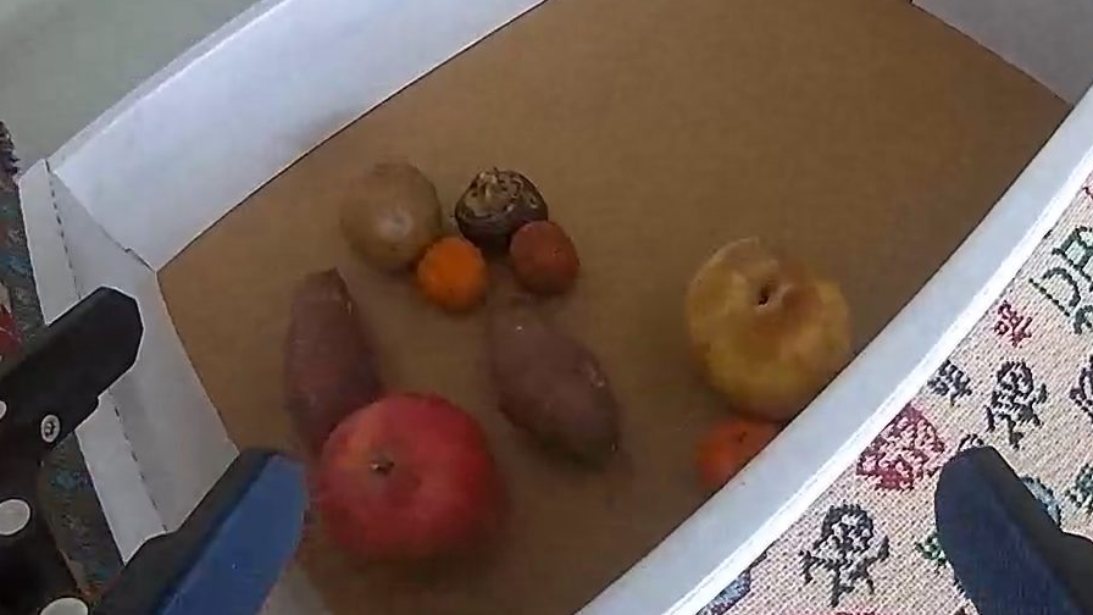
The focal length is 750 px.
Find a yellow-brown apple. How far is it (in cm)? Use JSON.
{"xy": [769, 325], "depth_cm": 25.6}
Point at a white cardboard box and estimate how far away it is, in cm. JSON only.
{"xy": [1074, 11], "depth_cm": 32.6}
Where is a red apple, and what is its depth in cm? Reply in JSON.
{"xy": [409, 485], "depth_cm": 23.0}
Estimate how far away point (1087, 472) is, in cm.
25.9
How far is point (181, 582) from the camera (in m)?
0.072
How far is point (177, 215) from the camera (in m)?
0.343
